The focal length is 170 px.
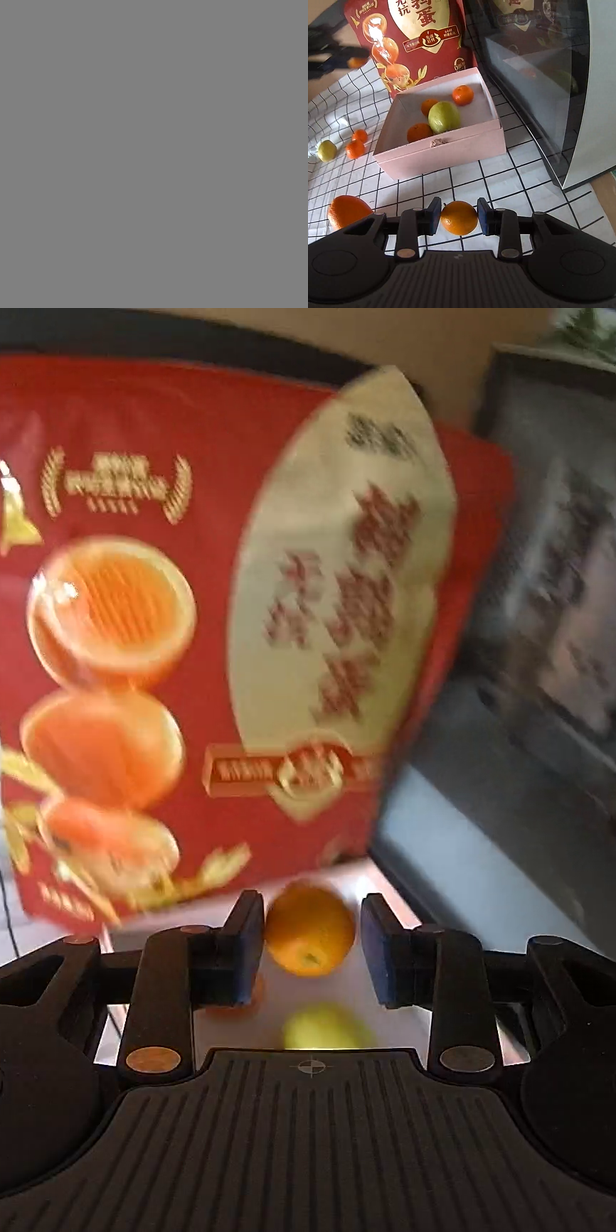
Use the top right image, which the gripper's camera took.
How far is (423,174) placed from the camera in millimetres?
286

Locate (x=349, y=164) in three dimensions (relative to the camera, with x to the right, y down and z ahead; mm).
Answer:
(-282, 24, 381)

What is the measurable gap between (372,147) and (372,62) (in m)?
0.255

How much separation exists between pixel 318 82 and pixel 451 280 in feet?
2.156

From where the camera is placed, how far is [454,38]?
30.1cm

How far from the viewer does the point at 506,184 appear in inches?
9.15

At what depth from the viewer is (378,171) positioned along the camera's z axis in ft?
1.074

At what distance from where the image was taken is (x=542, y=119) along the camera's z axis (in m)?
0.199

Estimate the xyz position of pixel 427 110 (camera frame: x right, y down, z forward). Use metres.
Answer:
(-0.075, -0.095, 0.370)

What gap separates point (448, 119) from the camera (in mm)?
292

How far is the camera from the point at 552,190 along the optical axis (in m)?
0.204

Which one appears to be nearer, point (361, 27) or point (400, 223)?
point (400, 223)

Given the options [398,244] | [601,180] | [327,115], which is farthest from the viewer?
[327,115]

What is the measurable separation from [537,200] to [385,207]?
23.2 cm

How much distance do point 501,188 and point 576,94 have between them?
15.8 centimetres

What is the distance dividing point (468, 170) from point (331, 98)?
534 mm

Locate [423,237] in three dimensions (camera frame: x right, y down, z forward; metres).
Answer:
(-0.052, 0.112, 0.214)

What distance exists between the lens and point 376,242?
0.201 feet

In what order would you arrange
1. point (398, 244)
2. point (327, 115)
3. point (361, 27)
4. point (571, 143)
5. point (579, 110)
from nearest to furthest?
point (398, 244) → point (579, 110) → point (571, 143) → point (361, 27) → point (327, 115)

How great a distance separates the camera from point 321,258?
3.9 cm

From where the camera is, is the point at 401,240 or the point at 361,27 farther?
the point at 361,27

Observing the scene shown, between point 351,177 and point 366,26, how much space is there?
0.353 metres
